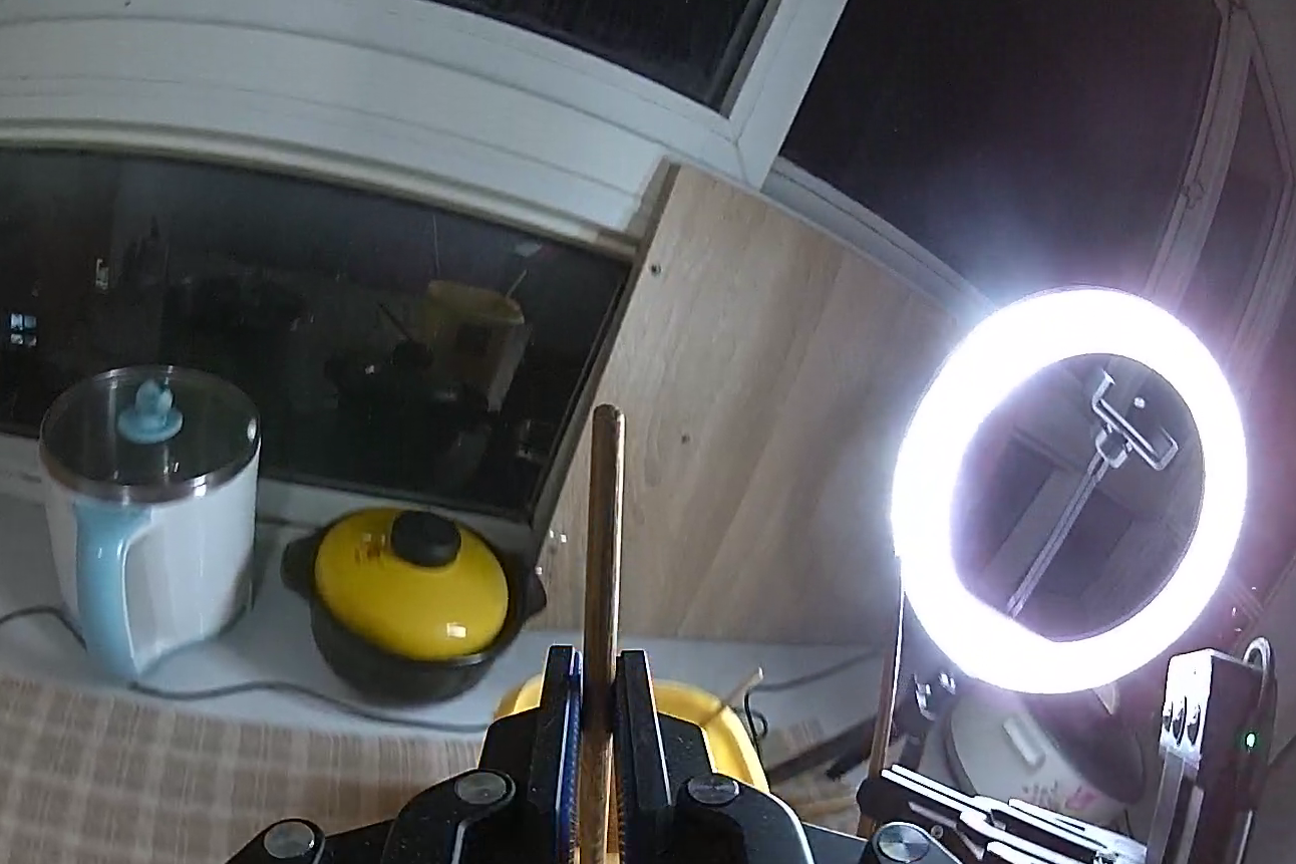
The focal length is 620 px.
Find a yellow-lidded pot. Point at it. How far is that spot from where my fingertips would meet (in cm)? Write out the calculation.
Where the fingertips would meet: pixel (591, 672), depth: about 13.1 cm
Yellow-lidded pot: pixel (408, 580), depth: about 40.1 cm
Forward = object depth - fingertip depth = 40.1 - 13.1 = 27.0 cm
Right of the fingertips: about -12.3 cm
Down from the fingertips: about 1.1 cm
Distance = sqrt(forward^2 + right^2 + down^2) = sqrt(27.0^2 + (-12.3)^2 + 1.1^2) = 29.7 cm
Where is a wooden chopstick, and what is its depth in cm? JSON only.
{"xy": [603, 544], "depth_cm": 11.9}
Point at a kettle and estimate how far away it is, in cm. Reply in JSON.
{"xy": [146, 454], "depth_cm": 31.4}
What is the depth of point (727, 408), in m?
0.51
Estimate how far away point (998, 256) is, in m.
0.59
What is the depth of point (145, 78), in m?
0.26
